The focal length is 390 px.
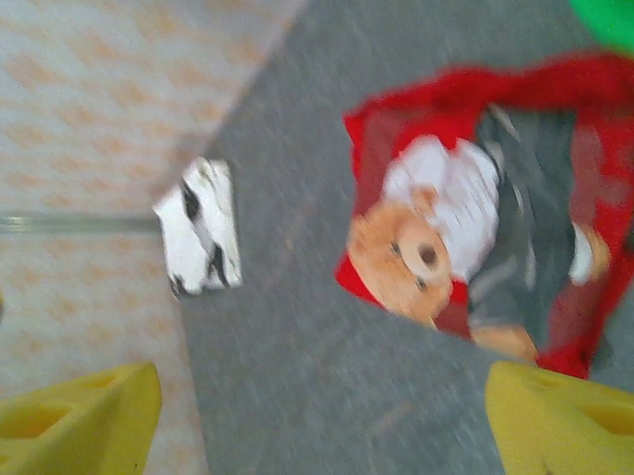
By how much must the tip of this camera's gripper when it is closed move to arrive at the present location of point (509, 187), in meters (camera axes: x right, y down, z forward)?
(0.130, -0.068, 0.174)

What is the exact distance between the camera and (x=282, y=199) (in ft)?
1.819

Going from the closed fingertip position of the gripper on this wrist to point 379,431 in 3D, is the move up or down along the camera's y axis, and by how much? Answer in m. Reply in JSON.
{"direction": "down", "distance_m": 0.180}

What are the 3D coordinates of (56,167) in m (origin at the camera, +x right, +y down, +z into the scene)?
(-0.488, -0.123, 0.708)

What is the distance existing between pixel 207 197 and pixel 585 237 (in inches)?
22.73

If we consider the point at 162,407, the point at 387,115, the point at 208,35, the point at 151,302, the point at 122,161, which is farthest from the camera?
the point at 151,302

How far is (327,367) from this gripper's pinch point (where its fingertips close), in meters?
0.413

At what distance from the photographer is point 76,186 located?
0.777 m

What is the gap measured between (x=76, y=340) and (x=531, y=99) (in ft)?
2.962

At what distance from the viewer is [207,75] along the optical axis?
0.609m

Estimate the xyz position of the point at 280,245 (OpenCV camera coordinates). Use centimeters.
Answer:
(-5.8, 1.7, 55.8)

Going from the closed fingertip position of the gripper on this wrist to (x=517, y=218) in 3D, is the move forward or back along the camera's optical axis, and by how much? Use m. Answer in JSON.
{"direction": "forward", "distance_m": 0.171}

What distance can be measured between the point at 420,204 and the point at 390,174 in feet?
0.136

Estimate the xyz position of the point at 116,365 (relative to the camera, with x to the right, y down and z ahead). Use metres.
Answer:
(-0.440, 0.283, 0.825)

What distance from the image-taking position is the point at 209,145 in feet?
2.418

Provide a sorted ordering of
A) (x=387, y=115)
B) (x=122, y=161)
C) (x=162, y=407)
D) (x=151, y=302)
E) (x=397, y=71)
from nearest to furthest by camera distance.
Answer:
(x=387, y=115)
(x=397, y=71)
(x=122, y=161)
(x=162, y=407)
(x=151, y=302)

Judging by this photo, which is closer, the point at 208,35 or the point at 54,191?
the point at 208,35

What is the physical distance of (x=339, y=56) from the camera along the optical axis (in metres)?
0.461

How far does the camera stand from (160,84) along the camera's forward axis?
0.599 metres

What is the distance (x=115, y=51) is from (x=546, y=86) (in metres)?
0.530

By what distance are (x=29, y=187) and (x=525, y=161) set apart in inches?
33.44

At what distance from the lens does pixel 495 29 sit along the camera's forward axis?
31.7 cm

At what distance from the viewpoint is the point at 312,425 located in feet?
1.669

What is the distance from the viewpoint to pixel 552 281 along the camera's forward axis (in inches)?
9.71

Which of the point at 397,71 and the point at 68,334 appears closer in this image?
the point at 397,71

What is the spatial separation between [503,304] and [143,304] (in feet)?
2.796

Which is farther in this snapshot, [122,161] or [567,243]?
[122,161]
